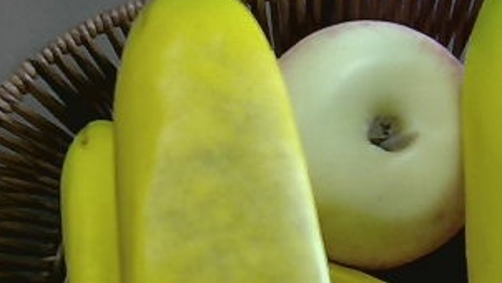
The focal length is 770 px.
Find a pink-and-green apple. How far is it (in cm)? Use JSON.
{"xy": [374, 87], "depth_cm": 23.0}
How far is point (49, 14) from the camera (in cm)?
32.8
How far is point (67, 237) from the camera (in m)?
0.25
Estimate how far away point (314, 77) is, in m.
0.24
